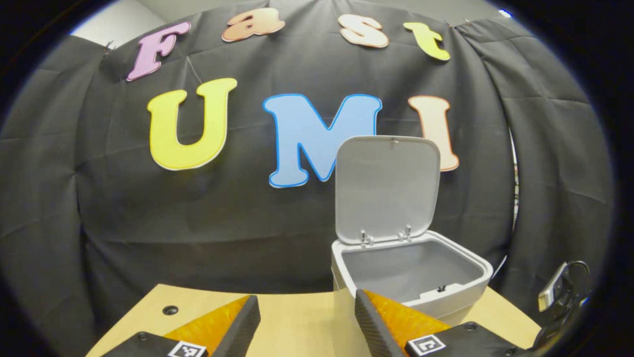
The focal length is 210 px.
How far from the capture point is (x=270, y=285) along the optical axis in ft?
3.015

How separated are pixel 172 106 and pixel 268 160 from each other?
597mm

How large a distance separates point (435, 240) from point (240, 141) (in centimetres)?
84.8

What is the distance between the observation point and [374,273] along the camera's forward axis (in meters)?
0.523

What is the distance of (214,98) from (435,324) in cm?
107.9

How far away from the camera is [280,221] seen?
2.978 feet

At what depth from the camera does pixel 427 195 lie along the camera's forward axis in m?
0.509

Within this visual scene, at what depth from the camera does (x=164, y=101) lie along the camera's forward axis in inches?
31.28

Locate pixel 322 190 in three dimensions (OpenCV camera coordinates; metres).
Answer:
(0.023, 0.058, 0.924)

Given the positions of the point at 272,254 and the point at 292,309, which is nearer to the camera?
the point at 292,309

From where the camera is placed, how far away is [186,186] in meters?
0.836

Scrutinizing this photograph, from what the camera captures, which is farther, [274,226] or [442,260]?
[274,226]

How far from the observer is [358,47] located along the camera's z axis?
92.3 centimetres

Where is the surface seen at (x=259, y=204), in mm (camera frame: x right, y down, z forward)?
(-253, 128, 892)

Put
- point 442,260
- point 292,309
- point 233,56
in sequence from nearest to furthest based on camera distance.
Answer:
point 442,260
point 292,309
point 233,56

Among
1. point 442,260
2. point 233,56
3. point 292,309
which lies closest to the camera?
point 442,260

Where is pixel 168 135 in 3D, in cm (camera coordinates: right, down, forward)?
(-69.1, -25.8, 80.3)

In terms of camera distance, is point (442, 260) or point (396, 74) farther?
point (396, 74)

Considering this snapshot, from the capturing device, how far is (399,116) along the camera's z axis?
3.127 feet

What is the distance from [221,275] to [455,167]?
1379mm

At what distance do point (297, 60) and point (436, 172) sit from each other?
2.802 feet

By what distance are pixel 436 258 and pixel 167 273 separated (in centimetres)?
126.1

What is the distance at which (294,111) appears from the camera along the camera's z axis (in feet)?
2.936
